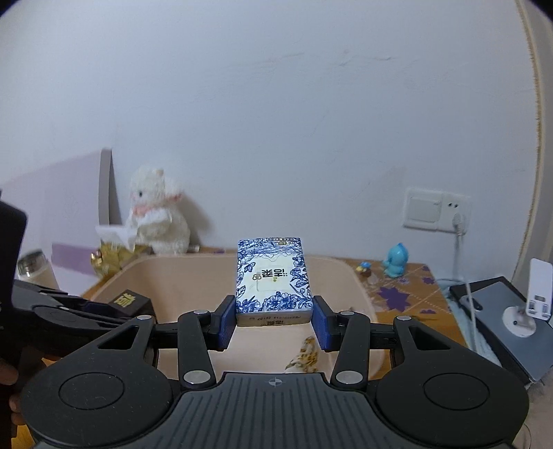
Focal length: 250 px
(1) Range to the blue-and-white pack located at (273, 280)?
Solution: approx. 14.4 centimetres
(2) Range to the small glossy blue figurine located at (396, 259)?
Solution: approx. 48.5 centimetres
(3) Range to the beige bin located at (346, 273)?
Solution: approx. 30.3 centimetres
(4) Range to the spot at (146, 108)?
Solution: approx. 55.6 centimetres
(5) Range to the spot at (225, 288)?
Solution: approx. 35.7 centimetres
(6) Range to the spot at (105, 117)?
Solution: approx. 58.9 centimetres
